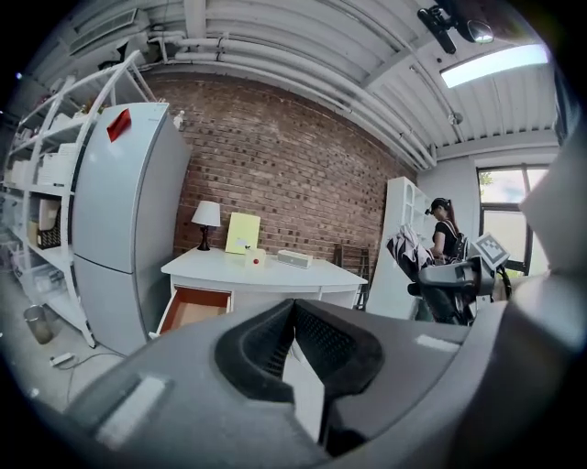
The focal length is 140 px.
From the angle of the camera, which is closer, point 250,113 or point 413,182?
point 250,113

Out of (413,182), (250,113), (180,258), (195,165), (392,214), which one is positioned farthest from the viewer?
(413,182)

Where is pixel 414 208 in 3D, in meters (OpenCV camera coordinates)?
(1.633, -0.331, 1.511)

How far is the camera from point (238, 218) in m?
1.068

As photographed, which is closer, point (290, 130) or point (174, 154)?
point (174, 154)

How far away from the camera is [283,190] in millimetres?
1239

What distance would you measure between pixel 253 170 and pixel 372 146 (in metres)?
1.685

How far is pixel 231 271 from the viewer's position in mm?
675

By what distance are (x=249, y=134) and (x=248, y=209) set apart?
707 mm

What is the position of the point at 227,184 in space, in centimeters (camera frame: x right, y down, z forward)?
(-55.1, -40.8, 107.0)

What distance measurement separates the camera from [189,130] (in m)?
0.890

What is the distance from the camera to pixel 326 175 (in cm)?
138.1

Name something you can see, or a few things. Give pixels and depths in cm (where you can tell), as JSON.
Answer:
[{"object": "grey fridge", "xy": [120, 220]}, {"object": "drawer", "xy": [193, 308], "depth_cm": 60.2}, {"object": "lamp", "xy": [206, 220], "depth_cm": 86.6}]

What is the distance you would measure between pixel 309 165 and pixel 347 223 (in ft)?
2.481

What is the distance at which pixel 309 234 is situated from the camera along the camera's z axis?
1.363 metres

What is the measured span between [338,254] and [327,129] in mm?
1417

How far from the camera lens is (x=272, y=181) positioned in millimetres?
1197

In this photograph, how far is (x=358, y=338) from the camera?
0.175 ft
